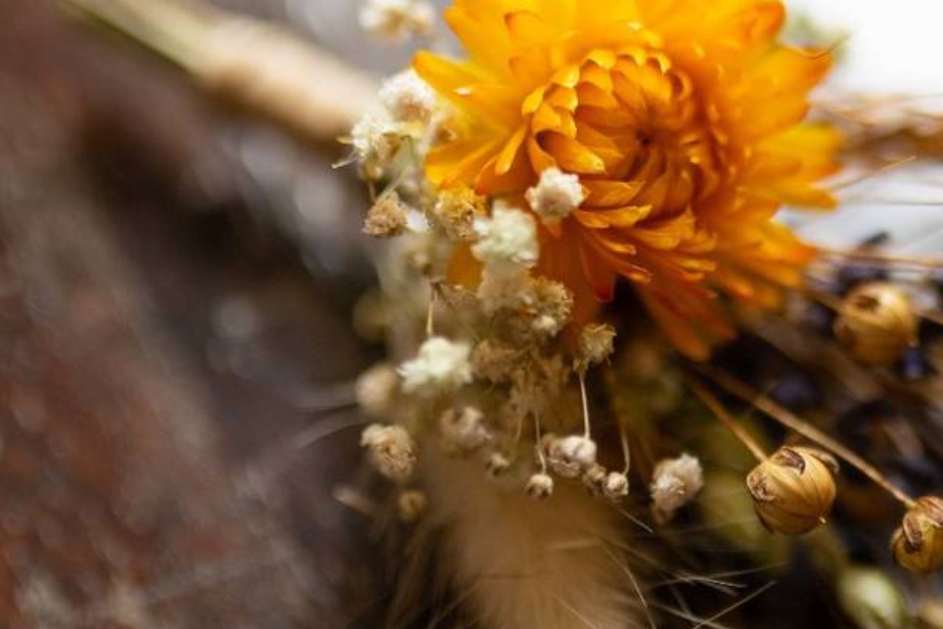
What is the distance between the camera and the seed pod @ (793, 489)?
Answer: ~14.2 centimetres
Out of the orange flower head and pixel (14, 305), which one is the farther away?
Answer: pixel (14, 305)
Between the flower center @ (633, 129) and the seed pod @ (793, 489), what's the distance?
Answer: ~3.2 centimetres
Is the flax seed pod @ (877, 322) or pixel (177, 329) the nearer one?
Answer: the flax seed pod @ (877, 322)
Tell me which of pixel (243, 465) and the thin stem @ (803, 428) is more distant from the lens.
Answer: pixel (243, 465)
Going by depth from the camera, is pixel (71, 402) the nearer one relative to the flower center? Return a boolean.
Answer: false
